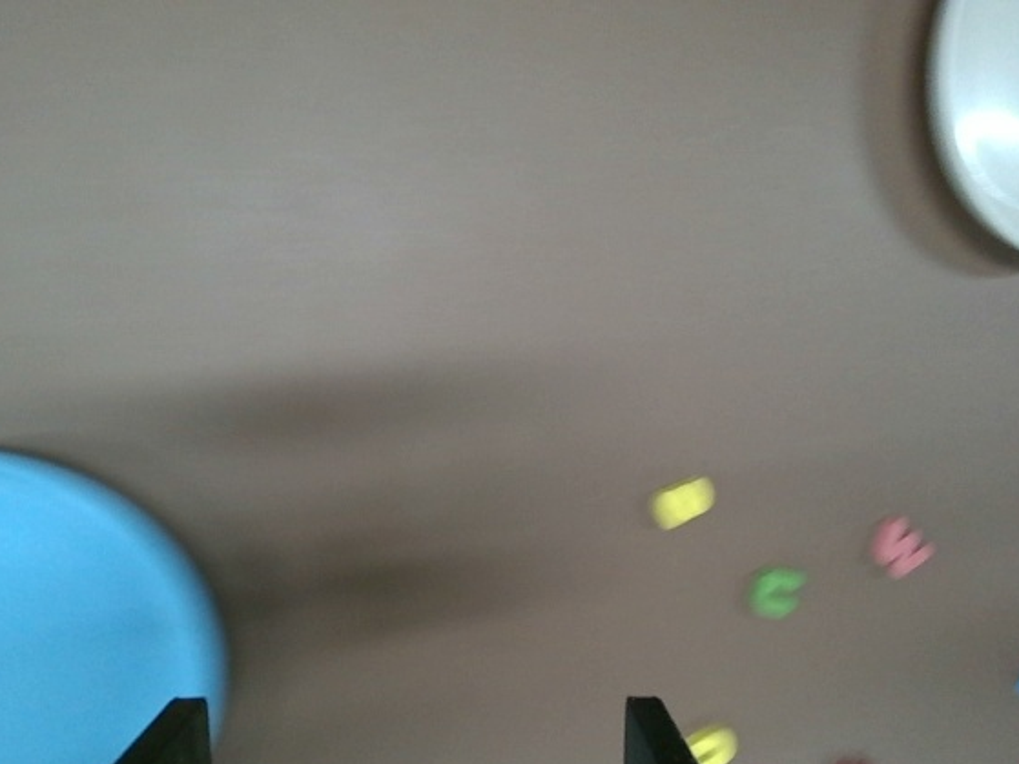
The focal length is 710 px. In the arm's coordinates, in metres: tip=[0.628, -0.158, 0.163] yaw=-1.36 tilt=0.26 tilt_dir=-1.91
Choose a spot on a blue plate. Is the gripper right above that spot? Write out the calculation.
Blue plate: at (42, 615)
Where the gripper would land: (359, 502)
Offset right in the picture ≈ -0.135 m
Offset up in the picture ≈ -0.034 m
Picture right, in the arm's axes = (cos(yaw), sin(yaw)) = (cos(-1.36), sin(-1.36)) = (0.209, -0.978)
Picture up, in the arm's axes = (-sin(yaw), cos(yaw)) = (0.978, 0.209)
Move = offset right × picture right + offset up × picture up = -0.135 × (0.209, -0.978) + (-0.034) × (0.978, 0.209) = (-0.061, 0.125) m
New position = tip + move = (0.628, -0.158) + (-0.061, 0.125) = (0.567, -0.033) m
Length of the move = √((-0.061)² + 0.125²) = 0.139 m
Lined up (within 0.02 m)? 0.139 ≥ 0.02, so no
